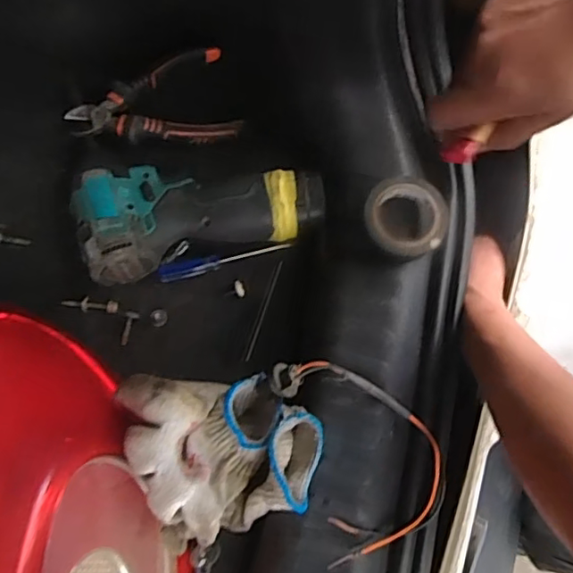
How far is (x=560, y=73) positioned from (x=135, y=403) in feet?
1.108

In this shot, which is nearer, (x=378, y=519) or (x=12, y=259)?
(x=378, y=519)

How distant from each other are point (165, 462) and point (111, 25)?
0.385 meters

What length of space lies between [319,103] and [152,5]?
0.182m

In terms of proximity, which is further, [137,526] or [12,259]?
[12,259]

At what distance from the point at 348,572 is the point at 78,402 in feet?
0.721

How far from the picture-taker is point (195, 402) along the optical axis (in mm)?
400

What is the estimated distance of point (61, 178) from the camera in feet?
1.669

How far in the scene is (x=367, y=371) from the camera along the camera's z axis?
0.417 meters

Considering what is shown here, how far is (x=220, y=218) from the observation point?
1.524 feet

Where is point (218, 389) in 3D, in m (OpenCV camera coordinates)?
(-0.054, 0.082, 0.448)

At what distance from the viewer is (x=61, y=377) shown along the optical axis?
399 mm

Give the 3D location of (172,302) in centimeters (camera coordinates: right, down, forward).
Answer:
(-10.0, 1.4, 49.3)

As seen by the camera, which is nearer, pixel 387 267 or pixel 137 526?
pixel 137 526

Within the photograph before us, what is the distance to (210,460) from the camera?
413mm

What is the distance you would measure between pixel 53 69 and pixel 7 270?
19.4 cm

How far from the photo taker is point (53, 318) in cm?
47.6

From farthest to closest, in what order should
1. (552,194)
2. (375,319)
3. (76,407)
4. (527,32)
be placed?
(552,194) > (375,319) > (76,407) > (527,32)

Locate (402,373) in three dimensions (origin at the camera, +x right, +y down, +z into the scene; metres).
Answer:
(0.086, 0.065, 0.418)

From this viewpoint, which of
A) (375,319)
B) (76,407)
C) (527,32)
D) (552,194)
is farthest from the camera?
(552,194)

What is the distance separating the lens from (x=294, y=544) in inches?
15.71

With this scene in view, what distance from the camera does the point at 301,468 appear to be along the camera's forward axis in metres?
0.398

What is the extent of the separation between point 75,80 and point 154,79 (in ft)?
0.269
